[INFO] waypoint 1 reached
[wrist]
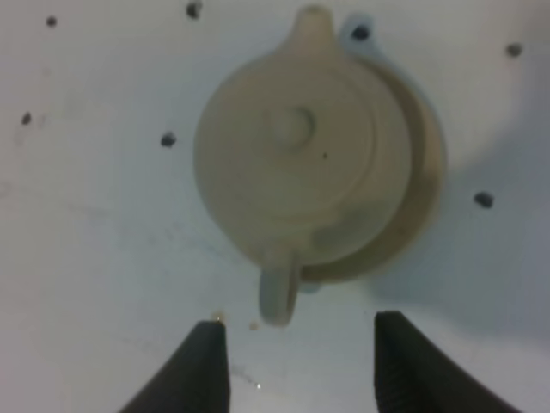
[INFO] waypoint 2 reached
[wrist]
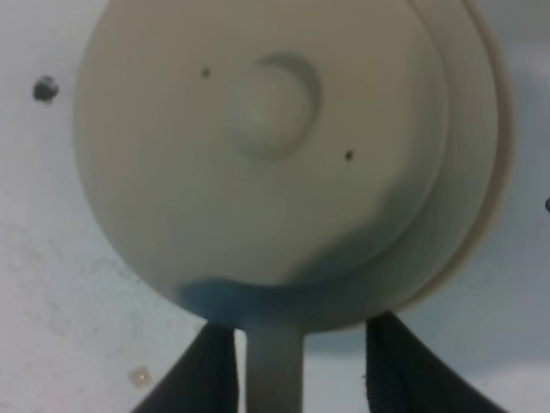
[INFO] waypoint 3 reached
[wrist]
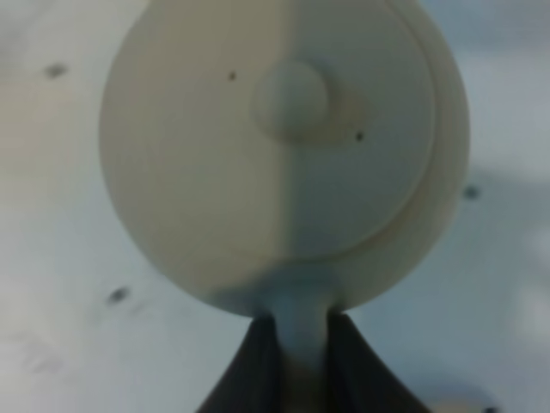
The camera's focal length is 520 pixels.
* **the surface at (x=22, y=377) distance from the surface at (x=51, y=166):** 86 mm
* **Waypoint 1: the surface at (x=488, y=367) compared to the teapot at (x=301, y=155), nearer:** the teapot at (x=301, y=155)
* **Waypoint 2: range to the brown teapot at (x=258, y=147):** 120 mm
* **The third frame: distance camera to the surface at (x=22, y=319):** 213 mm
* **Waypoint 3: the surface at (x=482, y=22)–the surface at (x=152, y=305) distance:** 205 mm
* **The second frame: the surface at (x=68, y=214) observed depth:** 165 mm
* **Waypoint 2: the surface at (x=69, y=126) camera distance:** 163 mm
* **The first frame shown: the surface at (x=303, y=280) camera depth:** 240 mm
